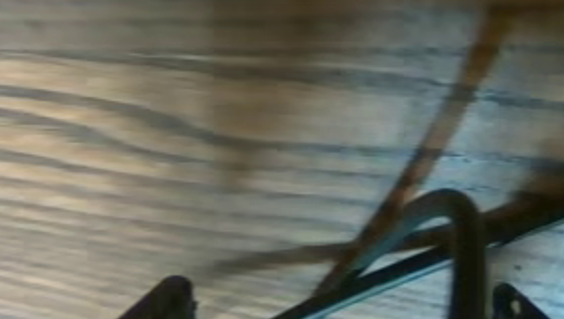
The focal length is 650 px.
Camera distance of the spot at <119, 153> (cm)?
11.4

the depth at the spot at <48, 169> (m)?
0.124

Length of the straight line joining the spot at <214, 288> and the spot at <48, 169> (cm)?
3.8

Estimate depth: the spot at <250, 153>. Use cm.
10.3

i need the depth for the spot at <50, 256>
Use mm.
142

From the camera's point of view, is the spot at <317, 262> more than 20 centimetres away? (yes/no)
no

